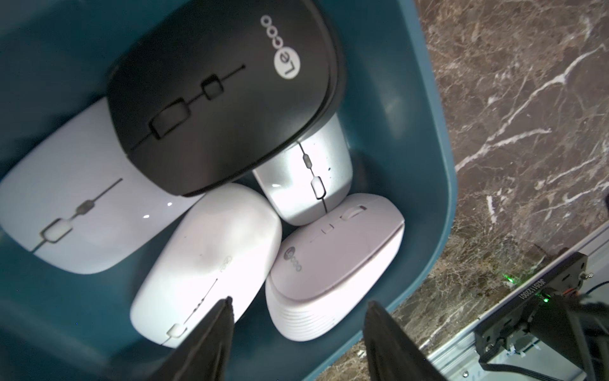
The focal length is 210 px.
(1) I'm curious how long the ribbed white mouse seen at (x=335, y=257) is.
Solution: Measured end to end, the ribbed white mouse seen at (x=335, y=257) is approximately 0.094 meters.
(2) Checking: how far is the ribbed white mouse seen at (x=335, y=257) from my camera right now?
Solution: In this image, the depth of the ribbed white mouse seen at (x=335, y=257) is roughly 0.116 meters.
(3) How far away from the viewer does the plain white mouse seen at (x=305, y=177) sit?
Solution: The estimated depth of the plain white mouse seen at (x=305, y=177) from the camera is 0.122 meters.
(4) distance camera the black mouse seen at (x=229, y=81)
Solution: In camera coordinates, the black mouse seen at (x=229, y=81) has a depth of 0.074 meters.
